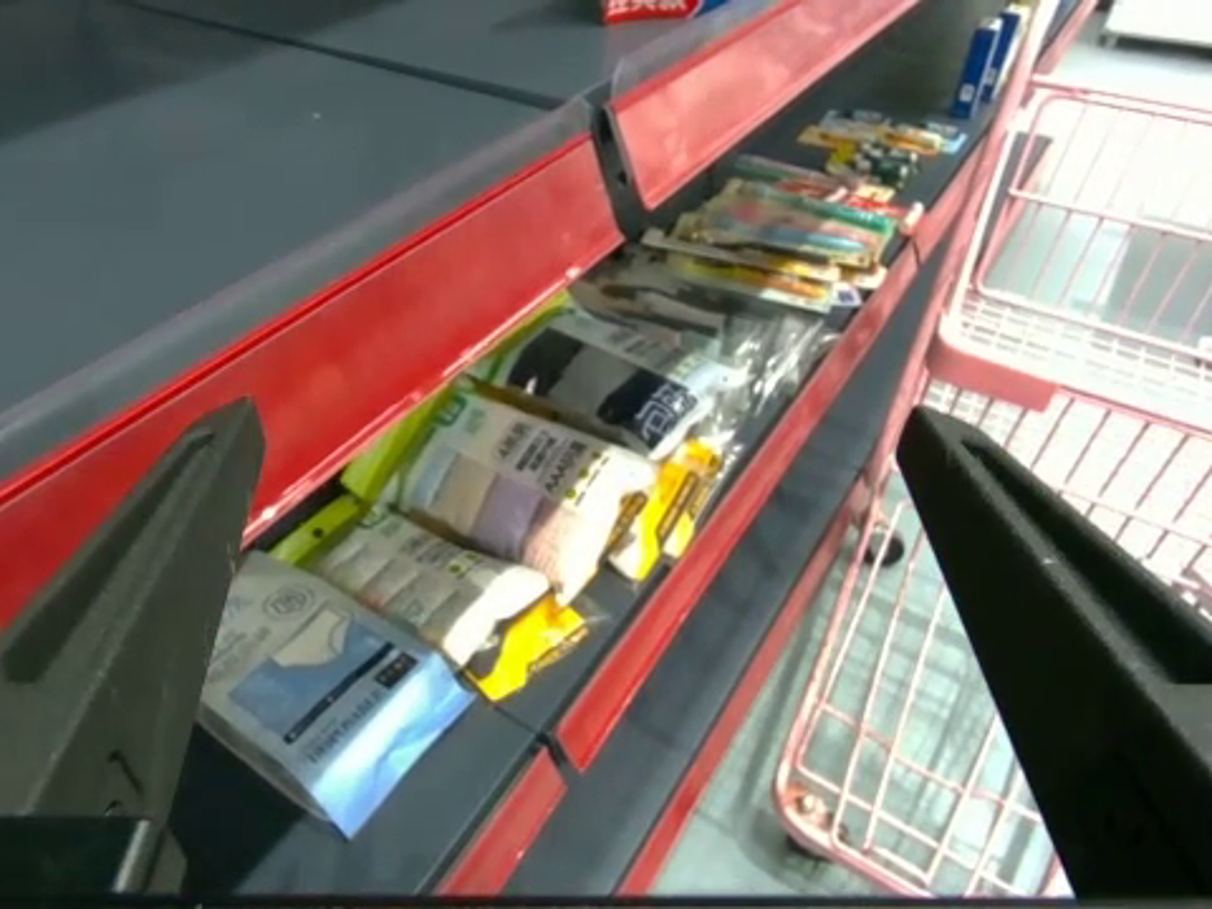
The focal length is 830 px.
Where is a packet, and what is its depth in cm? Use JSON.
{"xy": [332, 698], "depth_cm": 54.1}
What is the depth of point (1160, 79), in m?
2.986
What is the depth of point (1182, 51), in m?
3.279
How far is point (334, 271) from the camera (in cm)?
20.9
